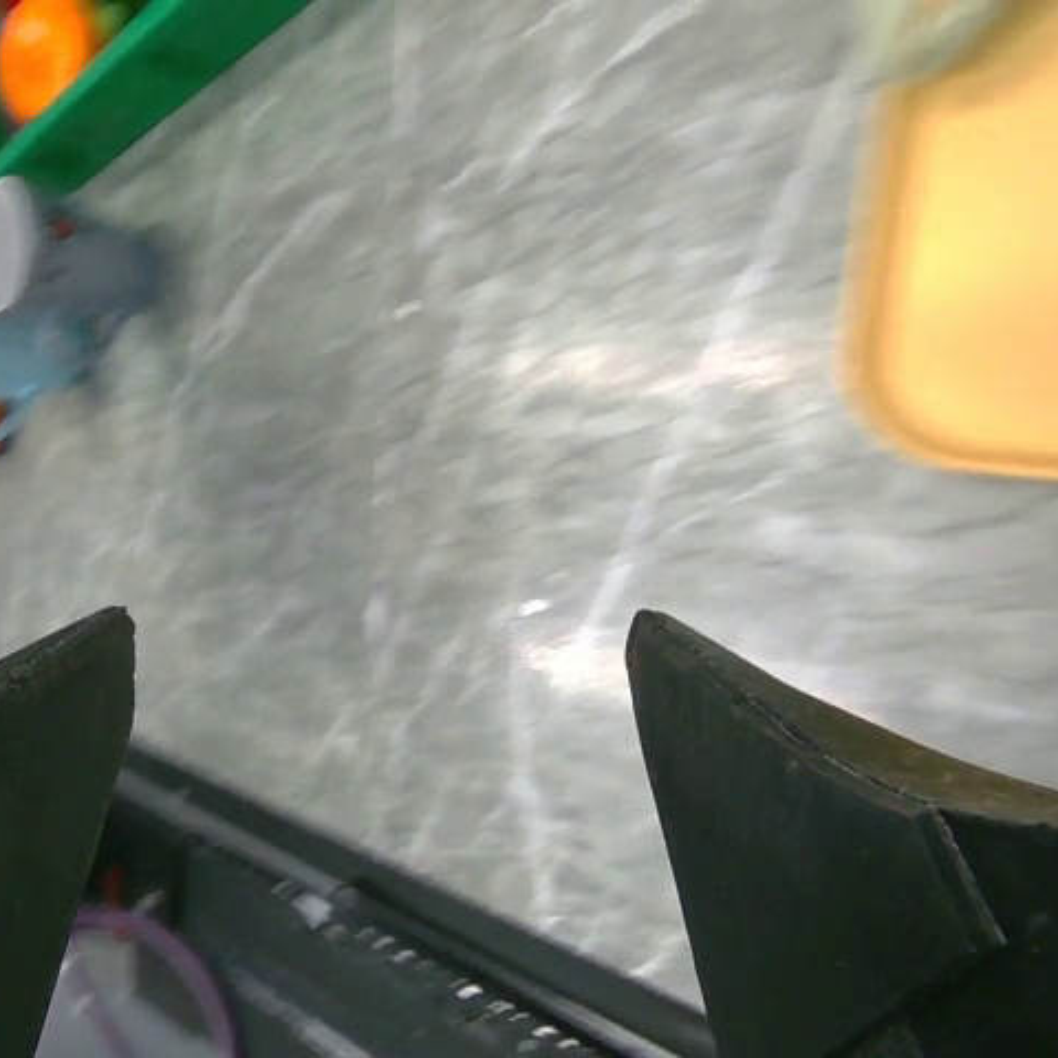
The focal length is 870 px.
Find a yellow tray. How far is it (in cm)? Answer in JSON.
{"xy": [975, 276], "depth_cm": 24.3}
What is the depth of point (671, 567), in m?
0.31
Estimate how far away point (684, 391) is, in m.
0.30
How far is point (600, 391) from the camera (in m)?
0.33
